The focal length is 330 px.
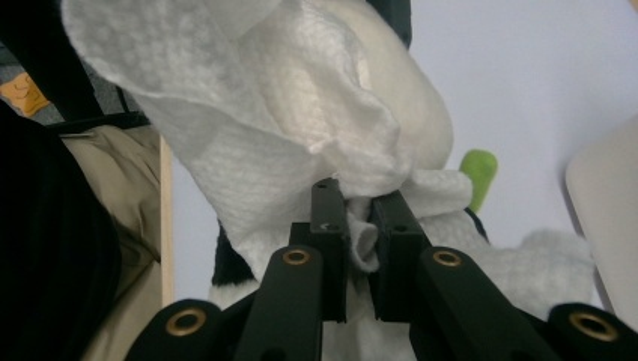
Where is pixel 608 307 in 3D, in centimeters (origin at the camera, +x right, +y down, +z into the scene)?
(21.4, 9.4, 24.0)

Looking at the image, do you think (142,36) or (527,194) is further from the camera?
(527,194)

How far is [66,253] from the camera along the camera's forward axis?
0.938 ft

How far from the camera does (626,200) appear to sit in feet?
0.719

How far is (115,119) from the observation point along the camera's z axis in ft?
1.526

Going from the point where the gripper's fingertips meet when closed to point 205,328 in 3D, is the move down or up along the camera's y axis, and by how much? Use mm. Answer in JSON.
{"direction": "down", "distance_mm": 18}

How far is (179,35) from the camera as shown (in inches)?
2.97

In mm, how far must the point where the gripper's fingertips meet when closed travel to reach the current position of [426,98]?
51

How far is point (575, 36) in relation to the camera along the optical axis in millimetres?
345

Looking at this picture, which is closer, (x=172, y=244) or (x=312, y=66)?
(x=312, y=66)

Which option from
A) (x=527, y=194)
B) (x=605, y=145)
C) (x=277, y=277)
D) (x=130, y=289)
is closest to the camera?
(x=277, y=277)

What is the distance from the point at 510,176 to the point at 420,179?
214mm

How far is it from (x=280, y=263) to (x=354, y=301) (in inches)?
1.32

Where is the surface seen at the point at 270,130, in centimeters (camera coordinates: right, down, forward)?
(-1.3, -1.4, 8.9)

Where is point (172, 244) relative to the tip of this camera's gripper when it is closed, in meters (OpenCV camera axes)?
(-0.116, 0.040, 0.126)

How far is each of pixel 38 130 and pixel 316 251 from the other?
394 mm

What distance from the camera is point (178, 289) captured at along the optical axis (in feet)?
0.739

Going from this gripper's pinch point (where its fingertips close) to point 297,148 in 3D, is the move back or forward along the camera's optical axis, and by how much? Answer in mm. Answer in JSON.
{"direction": "back", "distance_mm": 20}

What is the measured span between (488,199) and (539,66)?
165mm

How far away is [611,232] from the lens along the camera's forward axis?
230 millimetres

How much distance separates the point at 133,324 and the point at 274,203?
1.044ft

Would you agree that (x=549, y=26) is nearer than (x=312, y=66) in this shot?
No

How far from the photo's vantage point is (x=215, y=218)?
0.246 m

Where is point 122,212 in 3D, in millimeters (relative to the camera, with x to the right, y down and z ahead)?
(-208, 34, 344)

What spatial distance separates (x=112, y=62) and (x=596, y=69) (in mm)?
425

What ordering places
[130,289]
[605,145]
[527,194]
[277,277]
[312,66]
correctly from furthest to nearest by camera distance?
[130,289], [527,194], [605,145], [312,66], [277,277]

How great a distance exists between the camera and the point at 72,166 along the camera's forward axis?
12.93 inches
